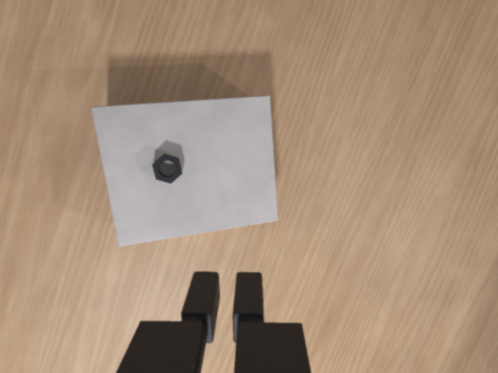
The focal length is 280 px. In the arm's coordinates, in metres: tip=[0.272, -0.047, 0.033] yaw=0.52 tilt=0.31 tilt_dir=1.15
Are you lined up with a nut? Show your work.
Nut: at (165, 177)
Going straight down, the gripper lands at: (204, 206)
Error right in the image ≈ -0.028 m
Error up in the image ≈ 0.025 m
Image right, in the arm's axes = (cos(yaw), sin(yaw)) = (cos(0.52), sin(0.52)) = (0.868, 0.497)
Image up, in the arm's axes = (-sin(yaw), cos(yaw)) = (-0.497, 0.868)
Move = error right × image right + error up × image up = -0.028 × (0.868, 0.497) + 0.025 × (-0.497, 0.868) = (-0.037, 0.008) m
Target = tip + move = (0.272, -0.047) + (-0.037, 0.008) = (0.235, -0.039) m
Length of the move = √((-0.037)² + 0.008²) = 0.038 m
Lined up (within 0.02 m)? 0.038 ≥ 0.02, so no
